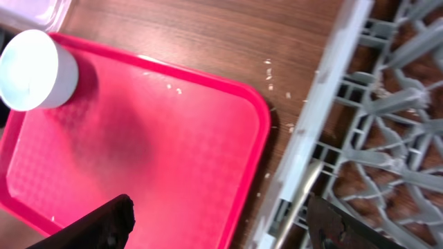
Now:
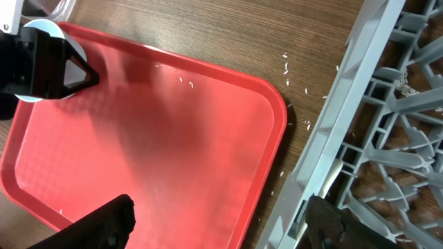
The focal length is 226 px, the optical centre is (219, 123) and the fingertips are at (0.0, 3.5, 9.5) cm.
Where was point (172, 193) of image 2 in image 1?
[161, 197]
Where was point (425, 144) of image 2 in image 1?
[396, 144]
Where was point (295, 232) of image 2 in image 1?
[277, 230]
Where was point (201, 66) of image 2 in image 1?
[188, 73]
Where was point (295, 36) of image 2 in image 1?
[276, 43]
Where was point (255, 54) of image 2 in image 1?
[240, 61]
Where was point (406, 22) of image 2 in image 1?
[378, 29]
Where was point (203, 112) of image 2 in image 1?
[191, 117]
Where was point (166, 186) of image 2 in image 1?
[156, 190]
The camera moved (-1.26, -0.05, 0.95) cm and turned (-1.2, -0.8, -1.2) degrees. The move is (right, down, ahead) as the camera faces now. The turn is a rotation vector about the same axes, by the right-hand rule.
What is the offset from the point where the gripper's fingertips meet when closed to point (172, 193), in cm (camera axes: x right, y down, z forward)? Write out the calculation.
Match in image 1: (161, 197)
Lens distortion: small
Corrected for the turn = (161, 197) rotated by (1.2, 0.8, 1.2) degrees = (163, 190)
Disparity in x = 163 − 172 = -9 px, too small to triangulate
Depth ≈ 29.6 cm
Right of the camera = (x − centre x) × depth ÷ focal length = (172 − 219) × 29.6 ÷ 226 = -6.2 cm
Down from the camera = (y − centre y) × depth ÷ focal length = (193 − 123) × 29.6 ÷ 226 = 9.2 cm
From the fingertips = (right, down, depth) − fingertips = (-6.2, 9.2, 29.6) − (0.0, 3.5, 9.5) = (-6.2, 5.7, 20.1) cm
Would the fingertips close on that exact spot? no
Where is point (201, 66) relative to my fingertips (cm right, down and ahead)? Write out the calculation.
Match in image 1: (188, 73)
Lens distortion: small, but there's too little parallax to triangulate reliably
Depth ≈ 28.1 cm
Right of the camera = (x − centre x) × depth ÷ focal length = (201 − 219) × 28.1 ÷ 226 = -2.2 cm
Down from the camera = (y − centre y) × depth ÷ focal length = (66 − 123) × 28.1 ÷ 226 = -7.1 cm
From the fingertips = (right, down, depth) − fingertips = (-2.2, -7.1, 28.1) − (0.0, 3.5, 9.5) = (-2.2, -10.6, 18.6) cm
Would the fingertips close on that exact spot? no
